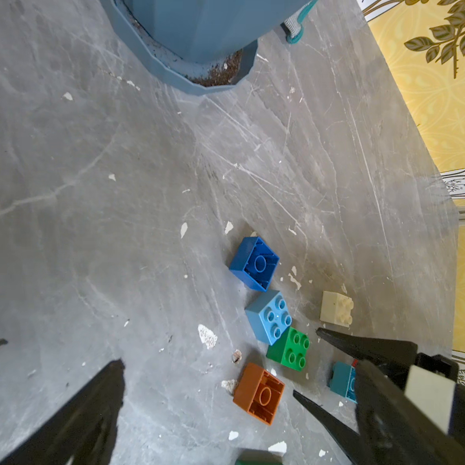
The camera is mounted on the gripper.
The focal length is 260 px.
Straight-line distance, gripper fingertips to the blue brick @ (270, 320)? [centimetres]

Around 13.4 cm, I'd say.

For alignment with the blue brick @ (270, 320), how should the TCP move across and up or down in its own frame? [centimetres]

Move the gripper 3.1 cm to the right and 7.8 cm down.

